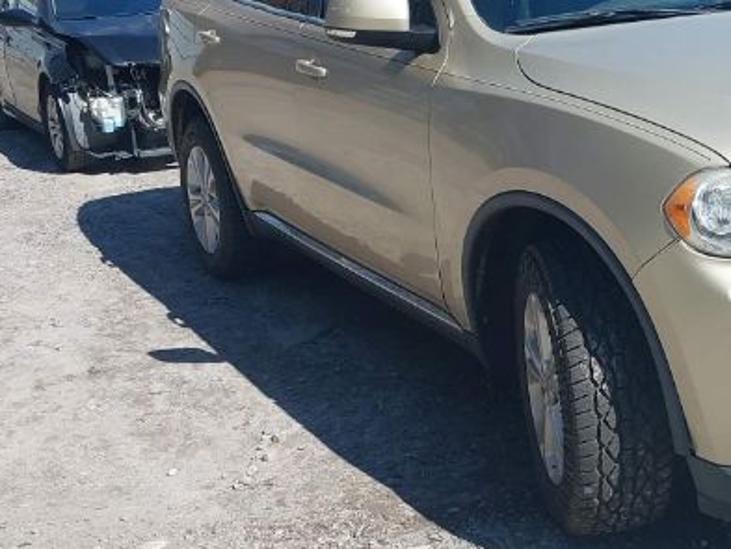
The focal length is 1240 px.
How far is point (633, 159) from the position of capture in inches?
120

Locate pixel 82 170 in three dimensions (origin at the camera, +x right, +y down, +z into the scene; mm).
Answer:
(-2143, -805, 9829)

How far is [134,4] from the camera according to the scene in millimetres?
10215

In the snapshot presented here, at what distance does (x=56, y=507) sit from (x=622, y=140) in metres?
2.33

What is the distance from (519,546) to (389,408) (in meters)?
1.21

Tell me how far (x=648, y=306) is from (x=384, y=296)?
1.78m

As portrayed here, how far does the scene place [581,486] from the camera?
3383 millimetres

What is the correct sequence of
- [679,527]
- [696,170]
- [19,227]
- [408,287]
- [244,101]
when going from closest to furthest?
[696,170], [679,527], [408,287], [244,101], [19,227]

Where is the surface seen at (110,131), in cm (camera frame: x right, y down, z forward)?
(-186, -106, 945)

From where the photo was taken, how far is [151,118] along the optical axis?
9.46 m

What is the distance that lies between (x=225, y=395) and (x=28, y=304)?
1942mm

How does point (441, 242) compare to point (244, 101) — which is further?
point (244, 101)

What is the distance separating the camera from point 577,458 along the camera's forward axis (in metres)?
3.35

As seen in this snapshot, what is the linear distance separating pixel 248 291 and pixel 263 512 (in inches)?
98.1

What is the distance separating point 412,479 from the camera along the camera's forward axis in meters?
4.18

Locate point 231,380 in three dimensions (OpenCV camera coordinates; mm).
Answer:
(-544, 436, 5259)

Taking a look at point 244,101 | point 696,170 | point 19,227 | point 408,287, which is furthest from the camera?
point 19,227

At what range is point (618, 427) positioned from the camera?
327 cm

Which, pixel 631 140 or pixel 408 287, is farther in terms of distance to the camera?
pixel 408 287

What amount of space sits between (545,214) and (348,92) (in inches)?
52.3

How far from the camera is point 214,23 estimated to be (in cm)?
599

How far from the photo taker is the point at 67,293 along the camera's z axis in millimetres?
6771

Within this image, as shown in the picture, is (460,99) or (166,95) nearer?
(460,99)
